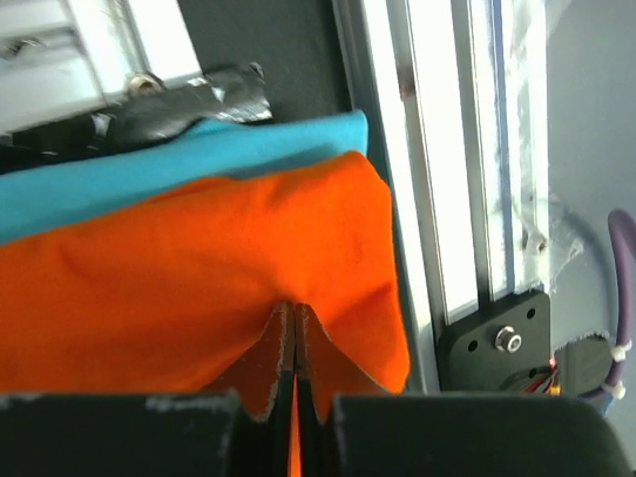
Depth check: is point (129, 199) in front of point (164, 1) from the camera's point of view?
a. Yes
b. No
a. Yes
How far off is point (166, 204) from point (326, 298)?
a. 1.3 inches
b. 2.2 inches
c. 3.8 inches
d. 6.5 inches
b. 2.2 inches
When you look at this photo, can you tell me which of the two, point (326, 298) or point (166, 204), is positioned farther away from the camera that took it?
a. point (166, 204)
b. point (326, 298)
b. point (326, 298)
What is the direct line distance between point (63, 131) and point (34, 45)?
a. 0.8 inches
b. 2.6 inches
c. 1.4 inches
c. 1.4 inches
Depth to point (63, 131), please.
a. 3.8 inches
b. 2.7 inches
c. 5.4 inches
c. 5.4 inches
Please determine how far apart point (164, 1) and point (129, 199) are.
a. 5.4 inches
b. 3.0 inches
b. 3.0 inches
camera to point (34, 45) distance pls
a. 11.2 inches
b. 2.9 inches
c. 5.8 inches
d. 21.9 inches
c. 5.8 inches
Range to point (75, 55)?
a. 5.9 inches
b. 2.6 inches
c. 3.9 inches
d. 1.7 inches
a. 5.9 inches
